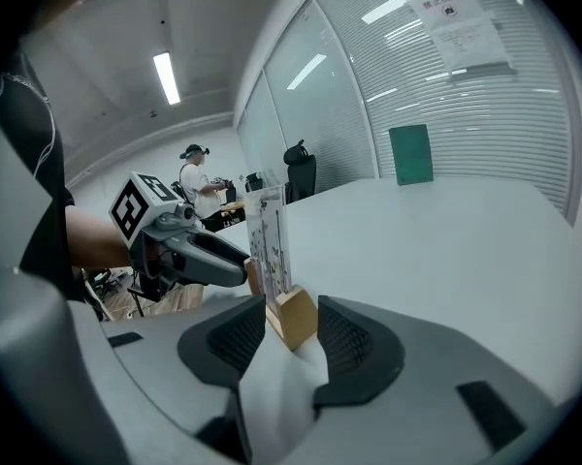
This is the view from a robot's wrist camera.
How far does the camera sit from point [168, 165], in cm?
272.0 cm
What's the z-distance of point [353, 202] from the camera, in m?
0.510 m
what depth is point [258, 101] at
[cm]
167.3 cm
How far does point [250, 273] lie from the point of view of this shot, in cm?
16.9 cm
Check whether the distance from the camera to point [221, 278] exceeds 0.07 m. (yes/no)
yes
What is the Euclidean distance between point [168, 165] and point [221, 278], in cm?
419.6 cm
